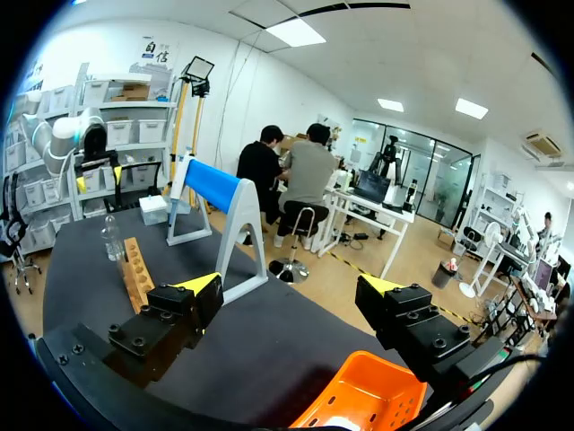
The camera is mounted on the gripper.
In terms of distance to the camera, between the spot at (421,163) and the spot at (393,236) the larger belongs to the spot at (421,163).
With the spot at (248,244) set to zero depth, the spot at (217,122) sits at 0.36 m.
The camera sees the spot at (224,209) at a depth of 0.34 m.
From the lens, the spot at (350,235) is about 2.59 m away.
The z-distance from the camera to the spot at (360,65) is 2.20 m.
The spot at (393,236) and the spot at (248,244) are 2.33 m apart.
